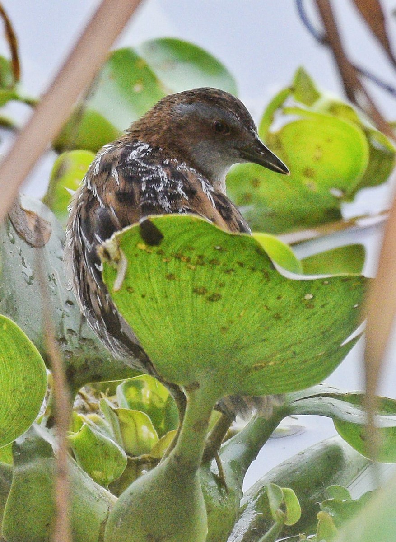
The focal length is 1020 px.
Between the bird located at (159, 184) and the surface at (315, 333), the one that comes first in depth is the surface at (315, 333).
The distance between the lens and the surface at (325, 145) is 47 cm.
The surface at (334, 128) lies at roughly 47 cm from the camera.
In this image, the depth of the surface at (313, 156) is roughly 47 cm.
